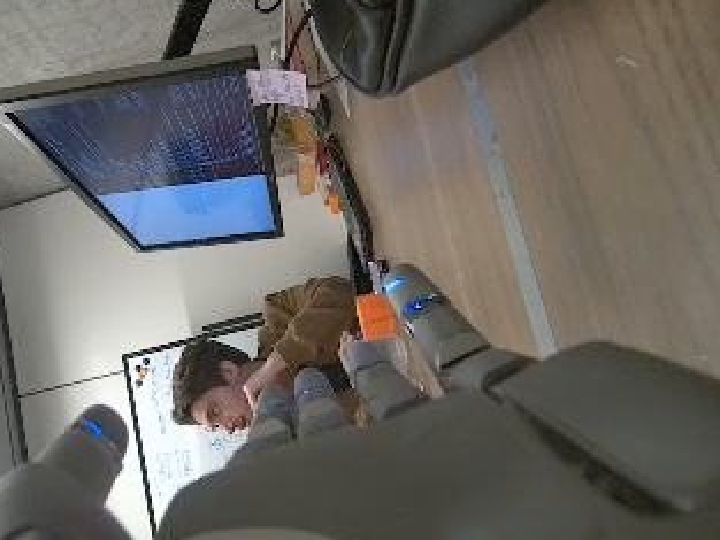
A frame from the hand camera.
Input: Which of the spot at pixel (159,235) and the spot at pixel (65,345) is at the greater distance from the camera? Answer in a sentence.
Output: Of the spot at pixel (159,235) and the spot at pixel (65,345), the more distant from the viewpoint is the spot at pixel (65,345).
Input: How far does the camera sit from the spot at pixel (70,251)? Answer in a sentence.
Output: Along the camera's viewing axis, the spot at pixel (70,251) is 7.1 feet out.
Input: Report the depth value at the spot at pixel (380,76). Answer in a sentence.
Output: The z-distance from the camera to the spot at pixel (380,76) is 0.8 feet.
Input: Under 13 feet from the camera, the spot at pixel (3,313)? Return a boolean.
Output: true
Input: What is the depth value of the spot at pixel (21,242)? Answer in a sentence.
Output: The camera is separated from the spot at pixel (21,242) by 7.0 feet.
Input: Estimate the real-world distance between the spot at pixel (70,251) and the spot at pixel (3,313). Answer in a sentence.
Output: The spot at pixel (70,251) and the spot at pixel (3,313) are 1.4 feet apart.
